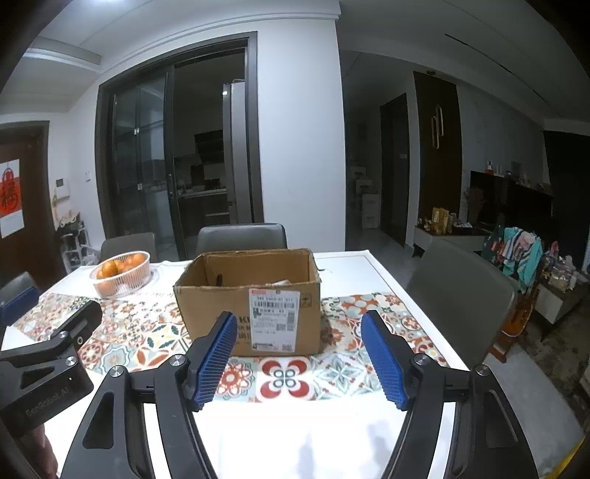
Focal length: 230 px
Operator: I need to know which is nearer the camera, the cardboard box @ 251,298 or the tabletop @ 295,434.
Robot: The tabletop.
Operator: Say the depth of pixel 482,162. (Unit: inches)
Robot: 82.1 inches.
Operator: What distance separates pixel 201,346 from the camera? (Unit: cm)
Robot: 8.5 centimeters.
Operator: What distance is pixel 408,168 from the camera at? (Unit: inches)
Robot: 98.8 inches.
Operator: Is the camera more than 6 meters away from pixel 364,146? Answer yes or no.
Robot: No.
